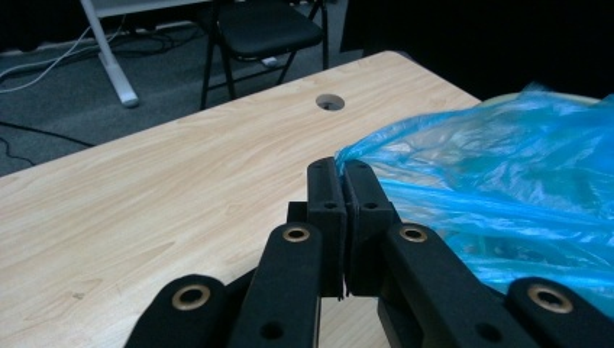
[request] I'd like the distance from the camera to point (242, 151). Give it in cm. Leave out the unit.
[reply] 43.6
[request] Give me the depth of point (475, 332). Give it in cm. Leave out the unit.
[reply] 4.8
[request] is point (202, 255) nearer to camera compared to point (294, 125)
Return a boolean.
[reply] true
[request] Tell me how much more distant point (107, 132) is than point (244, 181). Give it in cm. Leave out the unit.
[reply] 91.3
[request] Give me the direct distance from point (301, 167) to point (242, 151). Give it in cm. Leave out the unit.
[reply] 8.6
